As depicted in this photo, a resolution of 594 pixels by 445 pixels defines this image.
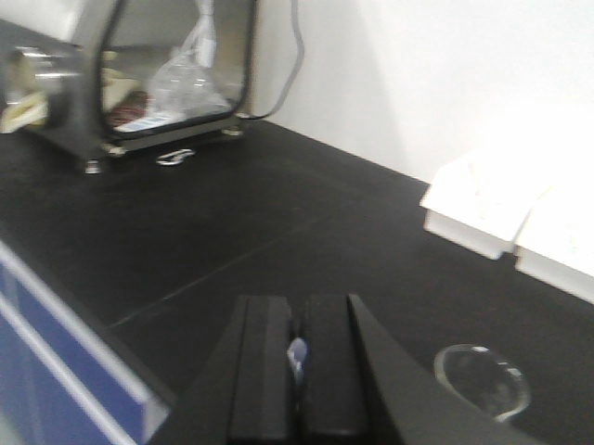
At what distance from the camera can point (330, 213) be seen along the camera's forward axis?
0.816 m

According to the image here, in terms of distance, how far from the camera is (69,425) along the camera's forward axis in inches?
31.16

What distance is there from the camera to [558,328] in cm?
60.1

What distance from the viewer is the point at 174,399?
45.2 centimetres

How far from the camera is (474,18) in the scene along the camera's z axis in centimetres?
85.1

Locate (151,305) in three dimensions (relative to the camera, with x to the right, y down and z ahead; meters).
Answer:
(-0.176, 0.119, 0.560)

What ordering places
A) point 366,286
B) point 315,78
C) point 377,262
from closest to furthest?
1. point 366,286
2. point 377,262
3. point 315,78

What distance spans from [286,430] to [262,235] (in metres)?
0.657

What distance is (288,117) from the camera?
3.979 feet

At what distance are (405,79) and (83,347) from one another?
777 millimetres

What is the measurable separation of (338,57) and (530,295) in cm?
66.3

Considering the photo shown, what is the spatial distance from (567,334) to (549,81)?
0.451 meters

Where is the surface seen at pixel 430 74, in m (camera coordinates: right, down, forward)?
(0.272, -0.273, 0.938)

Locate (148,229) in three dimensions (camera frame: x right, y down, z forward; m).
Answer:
(-0.229, 0.033, 0.708)

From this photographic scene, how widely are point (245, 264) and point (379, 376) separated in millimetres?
580

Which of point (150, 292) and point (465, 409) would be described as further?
point (150, 292)

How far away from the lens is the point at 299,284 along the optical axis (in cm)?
62.4

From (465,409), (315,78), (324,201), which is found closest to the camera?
(465,409)

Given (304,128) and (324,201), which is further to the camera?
(304,128)

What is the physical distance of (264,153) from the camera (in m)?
1.042

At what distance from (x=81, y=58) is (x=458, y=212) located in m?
0.666

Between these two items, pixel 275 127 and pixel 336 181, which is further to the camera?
pixel 275 127

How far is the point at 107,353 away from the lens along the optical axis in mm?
543
